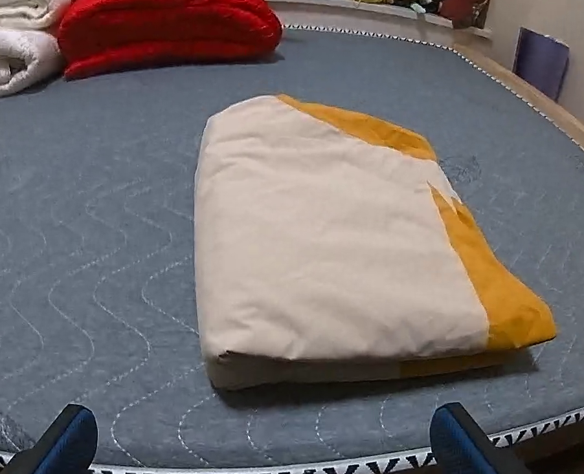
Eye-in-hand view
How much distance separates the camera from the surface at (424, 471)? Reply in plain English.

It's about 27.0 centimeters away.

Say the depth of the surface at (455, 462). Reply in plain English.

It's roughly 8.7 centimeters from the lens.

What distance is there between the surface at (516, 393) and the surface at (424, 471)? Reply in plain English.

Around 11.0 centimeters.

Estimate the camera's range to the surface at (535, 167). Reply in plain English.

Roughly 67.8 centimeters from the viewpoint.

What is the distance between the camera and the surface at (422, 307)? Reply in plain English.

I'd say 27.5 centimeters.

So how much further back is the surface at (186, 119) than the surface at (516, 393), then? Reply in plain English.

Depth difference is 37.7 centimeters.

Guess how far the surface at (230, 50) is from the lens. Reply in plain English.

About 94.2 centimeters.

